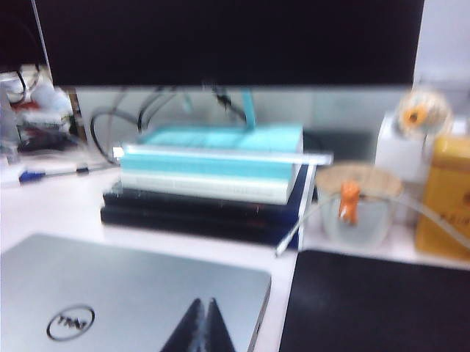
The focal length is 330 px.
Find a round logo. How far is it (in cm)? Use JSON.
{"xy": [70, 323], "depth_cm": 30.5}
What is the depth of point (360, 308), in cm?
32.9
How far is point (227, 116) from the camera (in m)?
0.612
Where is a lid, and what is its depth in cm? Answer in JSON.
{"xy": [372, 179], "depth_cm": 42.0}
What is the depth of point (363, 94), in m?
0.599
